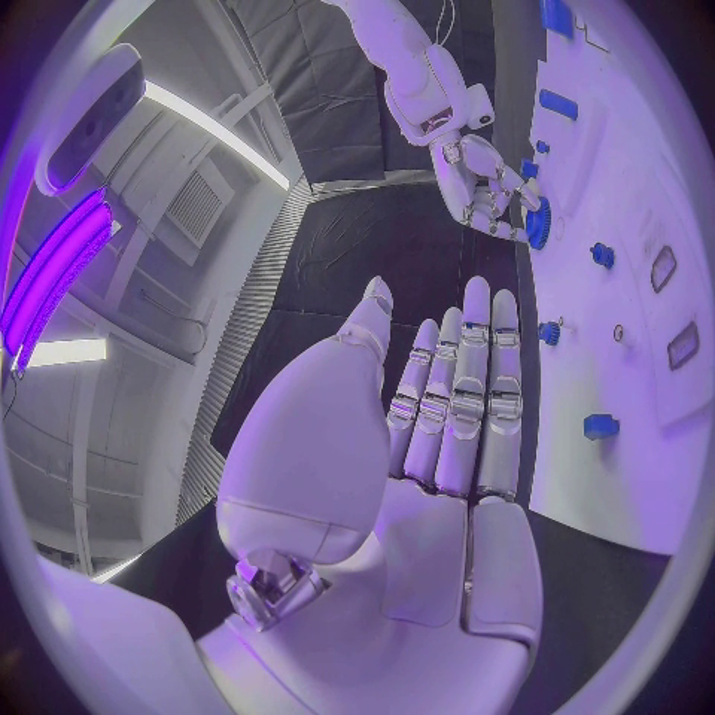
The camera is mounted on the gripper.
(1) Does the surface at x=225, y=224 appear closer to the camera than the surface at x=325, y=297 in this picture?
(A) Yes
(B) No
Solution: B
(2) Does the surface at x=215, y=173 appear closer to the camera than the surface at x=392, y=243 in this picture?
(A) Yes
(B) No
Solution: B
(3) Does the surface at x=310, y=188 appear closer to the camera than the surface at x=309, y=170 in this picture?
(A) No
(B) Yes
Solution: A
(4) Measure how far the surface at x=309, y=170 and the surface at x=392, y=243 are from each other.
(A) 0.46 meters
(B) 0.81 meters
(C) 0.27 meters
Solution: B
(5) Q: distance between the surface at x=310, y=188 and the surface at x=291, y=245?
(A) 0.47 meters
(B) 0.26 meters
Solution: A
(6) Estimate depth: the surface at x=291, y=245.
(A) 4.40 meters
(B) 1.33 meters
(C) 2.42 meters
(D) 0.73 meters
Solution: B
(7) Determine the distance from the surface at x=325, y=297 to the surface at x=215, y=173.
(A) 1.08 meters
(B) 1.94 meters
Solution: B
